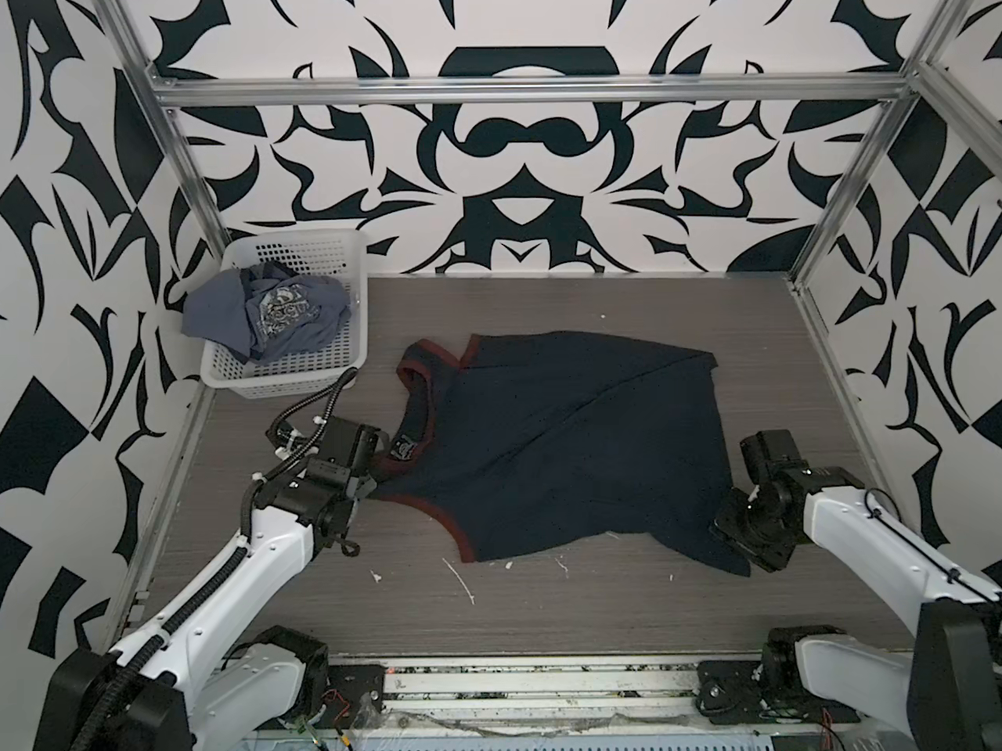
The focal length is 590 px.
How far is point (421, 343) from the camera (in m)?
1.052
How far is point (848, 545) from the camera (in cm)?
56.5
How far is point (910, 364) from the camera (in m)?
0.957
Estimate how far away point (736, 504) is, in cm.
81.1
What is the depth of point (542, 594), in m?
0.842
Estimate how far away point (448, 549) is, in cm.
87.9
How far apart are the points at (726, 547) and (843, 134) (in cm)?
73.6
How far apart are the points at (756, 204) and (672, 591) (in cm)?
73.6
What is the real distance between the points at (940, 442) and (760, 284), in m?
0.462
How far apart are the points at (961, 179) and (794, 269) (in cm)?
41.7
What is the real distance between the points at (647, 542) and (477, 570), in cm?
25.3
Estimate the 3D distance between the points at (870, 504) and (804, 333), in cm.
65.3
